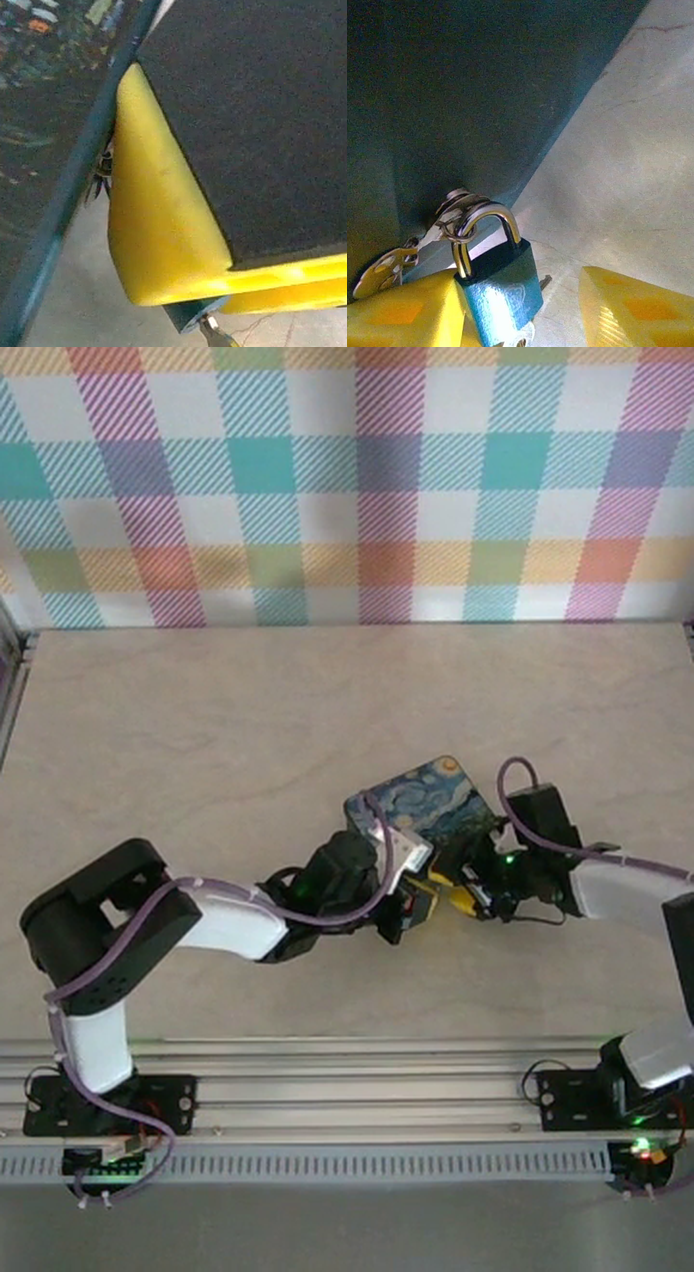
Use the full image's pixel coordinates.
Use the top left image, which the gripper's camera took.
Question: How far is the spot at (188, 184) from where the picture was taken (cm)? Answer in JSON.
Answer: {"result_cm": 6.1}

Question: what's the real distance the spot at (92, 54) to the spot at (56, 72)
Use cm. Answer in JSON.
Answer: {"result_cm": 0.7}

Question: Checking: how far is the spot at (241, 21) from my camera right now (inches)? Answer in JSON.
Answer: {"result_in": 2.5}

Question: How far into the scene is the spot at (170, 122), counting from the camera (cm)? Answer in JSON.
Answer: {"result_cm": 6.5}

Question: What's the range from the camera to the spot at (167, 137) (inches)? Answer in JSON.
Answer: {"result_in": 2.6}

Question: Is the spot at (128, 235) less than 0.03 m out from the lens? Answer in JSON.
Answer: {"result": false}

